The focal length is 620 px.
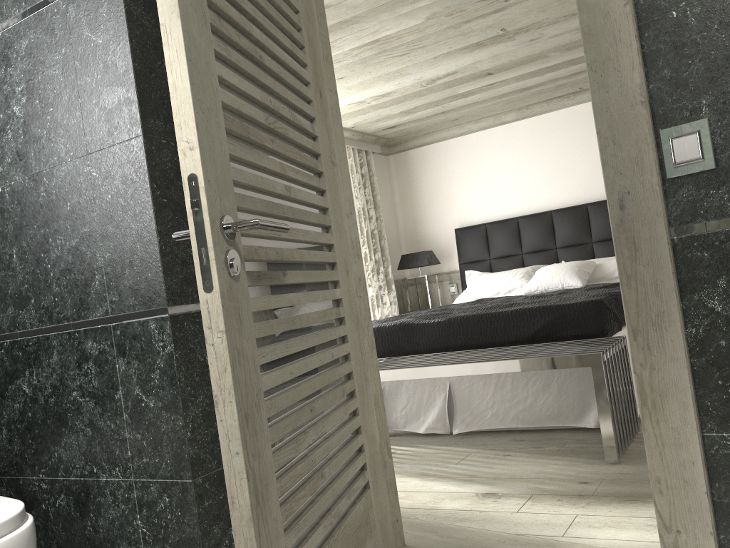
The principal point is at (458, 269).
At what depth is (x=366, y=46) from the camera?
4491 mm

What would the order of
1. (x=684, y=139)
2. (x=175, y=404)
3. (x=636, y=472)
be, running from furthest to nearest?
(x=636, y=472)
(x=175, y=404)
(x=684, y=139)

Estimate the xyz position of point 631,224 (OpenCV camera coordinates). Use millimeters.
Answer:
(473, -122, 1697)

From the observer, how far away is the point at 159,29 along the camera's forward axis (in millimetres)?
2088

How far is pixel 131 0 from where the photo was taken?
6.58 ft

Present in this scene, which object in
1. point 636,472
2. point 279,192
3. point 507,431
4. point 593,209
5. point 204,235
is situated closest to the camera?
point 204,235

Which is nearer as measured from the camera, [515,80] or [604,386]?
[604,386]

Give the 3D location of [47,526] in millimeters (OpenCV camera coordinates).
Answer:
(-1534, 960, 2323)

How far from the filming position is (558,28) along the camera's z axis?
4.71m

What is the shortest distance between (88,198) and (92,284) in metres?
0.29

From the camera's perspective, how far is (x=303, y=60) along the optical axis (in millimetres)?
2215

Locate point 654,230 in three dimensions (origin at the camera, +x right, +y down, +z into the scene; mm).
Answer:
(524, -104, 1660)

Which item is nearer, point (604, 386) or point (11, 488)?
point (11, 488)

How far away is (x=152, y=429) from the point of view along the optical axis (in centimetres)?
203

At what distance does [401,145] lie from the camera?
7.59m

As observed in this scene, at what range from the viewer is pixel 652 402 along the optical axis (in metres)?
1.70

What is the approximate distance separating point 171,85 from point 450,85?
450 cm

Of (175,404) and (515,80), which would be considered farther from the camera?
(515,80)

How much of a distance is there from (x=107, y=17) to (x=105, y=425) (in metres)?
1.36

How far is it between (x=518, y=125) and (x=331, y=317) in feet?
17.5

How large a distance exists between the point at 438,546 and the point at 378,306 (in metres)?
4.63

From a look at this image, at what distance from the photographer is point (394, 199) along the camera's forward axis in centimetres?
779

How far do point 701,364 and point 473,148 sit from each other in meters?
5.89
